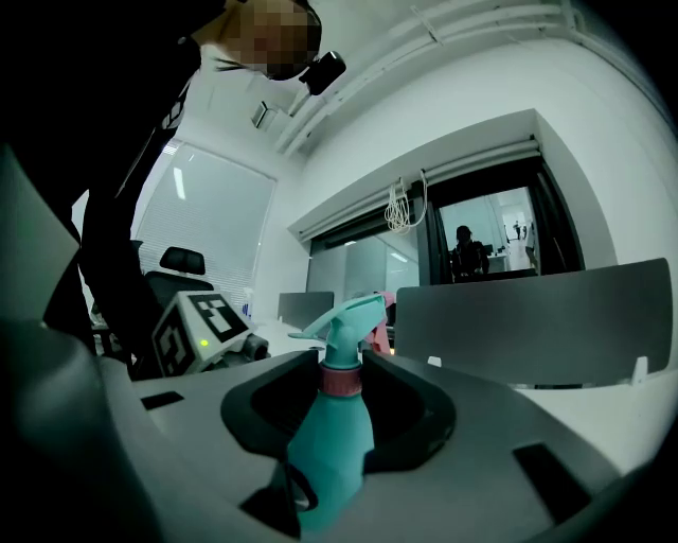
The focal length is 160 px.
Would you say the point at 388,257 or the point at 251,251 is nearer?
the point at 388,257

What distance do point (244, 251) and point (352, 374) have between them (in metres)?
1.715

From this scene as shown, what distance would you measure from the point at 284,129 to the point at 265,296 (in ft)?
6.207

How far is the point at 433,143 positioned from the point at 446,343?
92.6 centimetres

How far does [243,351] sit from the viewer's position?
0.134m

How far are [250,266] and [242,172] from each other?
107.3cm

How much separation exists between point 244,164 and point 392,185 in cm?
163.9

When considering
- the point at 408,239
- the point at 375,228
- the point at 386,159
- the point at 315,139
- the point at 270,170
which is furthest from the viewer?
the point at 315,139

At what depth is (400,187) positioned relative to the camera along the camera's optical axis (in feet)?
3.000

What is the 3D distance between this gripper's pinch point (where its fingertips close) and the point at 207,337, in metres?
0.093

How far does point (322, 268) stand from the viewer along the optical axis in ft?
5.919

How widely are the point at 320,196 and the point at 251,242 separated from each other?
846 millimetres

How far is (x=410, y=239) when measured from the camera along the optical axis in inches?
42.70

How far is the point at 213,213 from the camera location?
50.52 inches

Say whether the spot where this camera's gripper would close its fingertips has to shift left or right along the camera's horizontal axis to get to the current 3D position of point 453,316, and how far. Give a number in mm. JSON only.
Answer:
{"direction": "right", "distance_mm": 299}

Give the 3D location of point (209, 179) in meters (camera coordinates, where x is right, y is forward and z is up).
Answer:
(-1.327, 1.234, 0.963)

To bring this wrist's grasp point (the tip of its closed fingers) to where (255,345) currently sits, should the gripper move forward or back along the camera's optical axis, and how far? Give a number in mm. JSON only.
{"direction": "forward", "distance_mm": 31}

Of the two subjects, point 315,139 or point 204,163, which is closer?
point 204,163

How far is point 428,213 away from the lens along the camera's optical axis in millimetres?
850

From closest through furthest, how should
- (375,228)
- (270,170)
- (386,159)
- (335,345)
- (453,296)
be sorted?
(335,345) < (453,296) < (386,159) < (375,228) < (270,170)

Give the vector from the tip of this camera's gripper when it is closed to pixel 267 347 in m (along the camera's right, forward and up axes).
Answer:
(-0.067, 0.043, -0.022)

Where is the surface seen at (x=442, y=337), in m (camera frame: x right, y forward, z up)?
(0.270, 0.364, -0.167)

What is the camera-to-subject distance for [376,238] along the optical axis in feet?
4.418

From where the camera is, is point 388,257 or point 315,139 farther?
point 315,139

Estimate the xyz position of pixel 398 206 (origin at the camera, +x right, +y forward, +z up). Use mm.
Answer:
(363, 906, 414)

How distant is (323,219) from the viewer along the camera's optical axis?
4.898 feet

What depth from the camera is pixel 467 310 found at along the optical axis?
0.330 metres
